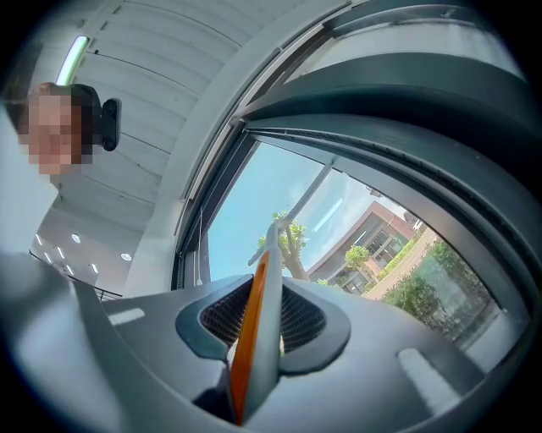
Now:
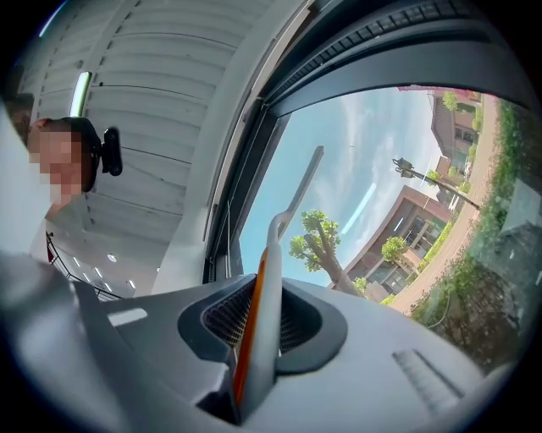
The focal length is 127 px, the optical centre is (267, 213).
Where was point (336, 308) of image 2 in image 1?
on the gripper
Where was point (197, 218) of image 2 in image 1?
[170, 210]
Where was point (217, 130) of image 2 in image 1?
[201, 127]
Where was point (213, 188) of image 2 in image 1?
[189, 182]
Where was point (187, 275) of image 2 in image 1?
[158, 267]
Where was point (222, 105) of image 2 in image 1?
[211, 102]
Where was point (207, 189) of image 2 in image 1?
[182, 183]
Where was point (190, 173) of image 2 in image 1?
[168, 164]
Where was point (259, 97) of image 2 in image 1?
[243, 120]
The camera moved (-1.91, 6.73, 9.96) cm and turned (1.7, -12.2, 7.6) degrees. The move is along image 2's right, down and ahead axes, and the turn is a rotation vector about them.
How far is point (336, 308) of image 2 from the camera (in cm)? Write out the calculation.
Same point in image 1: it moves with the camera, so can't triangulate
Depth ≈ 5.3 cm
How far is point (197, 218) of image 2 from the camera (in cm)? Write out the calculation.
Same point in image 1: (170, 210)
Lens distortion: too large to triangulate
Depth ≈ 100.8 cm
